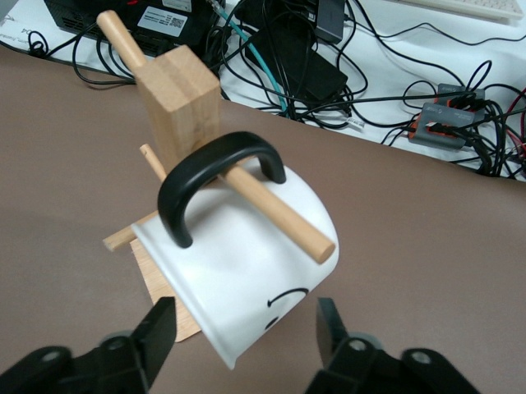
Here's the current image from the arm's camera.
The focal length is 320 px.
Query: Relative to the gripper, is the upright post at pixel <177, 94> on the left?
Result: yes
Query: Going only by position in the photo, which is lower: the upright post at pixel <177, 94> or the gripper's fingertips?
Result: The gripper's fingertips are lower in the photo.
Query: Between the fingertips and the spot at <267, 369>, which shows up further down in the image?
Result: In the image, the spot at <267, 369> appears further down.
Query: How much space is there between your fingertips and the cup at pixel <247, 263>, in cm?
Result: The cup at pixel <247, 263> is located 3.8 cm from the end effector's fingertips.
